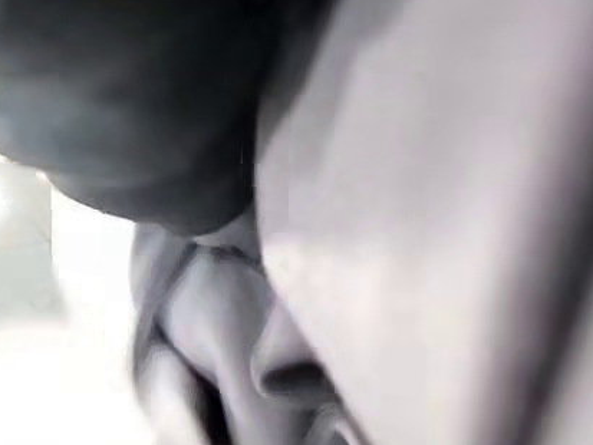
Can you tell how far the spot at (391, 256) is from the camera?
6.2 centimeters

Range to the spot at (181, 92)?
7.3 centimeters

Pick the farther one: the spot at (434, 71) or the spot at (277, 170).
the spot at (277, 170)

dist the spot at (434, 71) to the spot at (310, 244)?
3.4 centimeters

